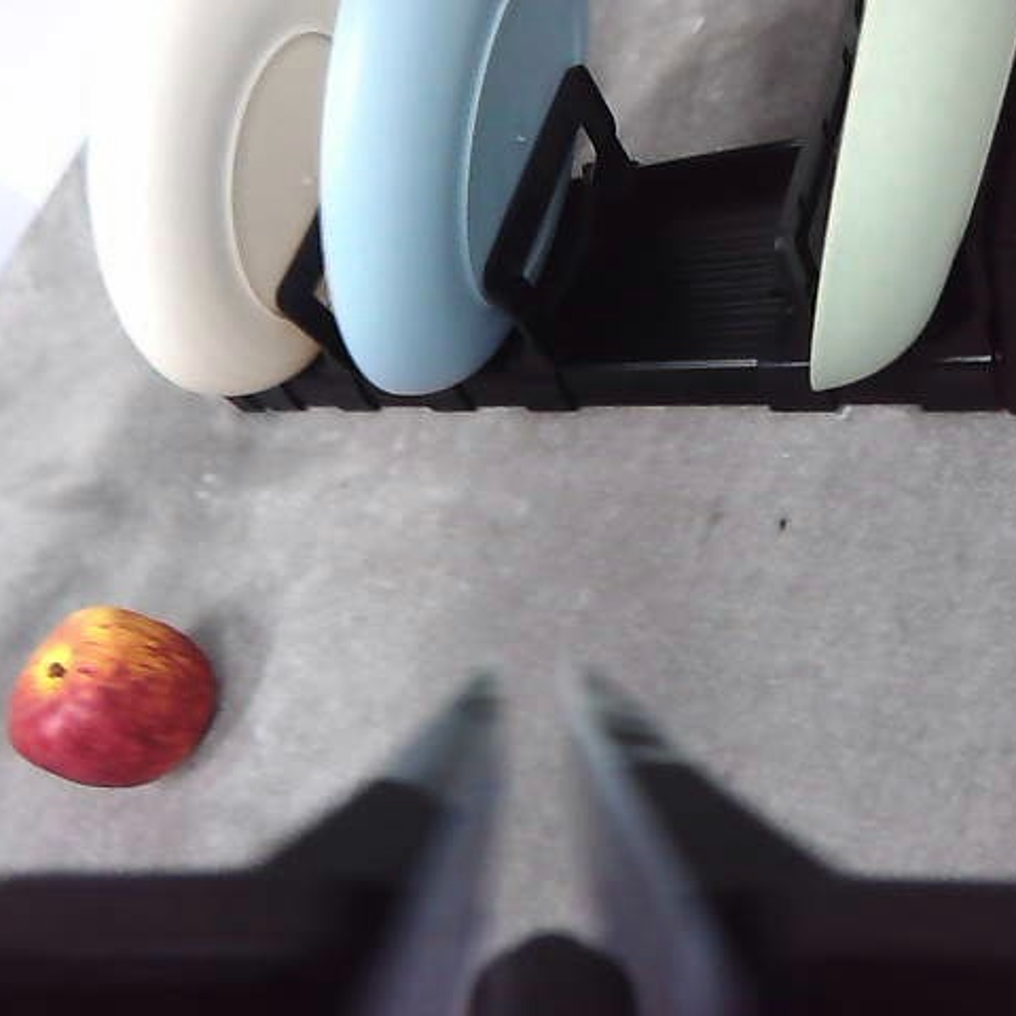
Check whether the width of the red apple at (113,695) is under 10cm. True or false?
true
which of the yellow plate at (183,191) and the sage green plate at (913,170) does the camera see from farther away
the yellow plate
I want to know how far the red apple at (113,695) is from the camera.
Looks like 37.4cm.
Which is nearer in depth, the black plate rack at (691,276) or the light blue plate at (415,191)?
That would be the light blue plate.
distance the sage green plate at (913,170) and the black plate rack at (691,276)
It comes to 19.6cm.
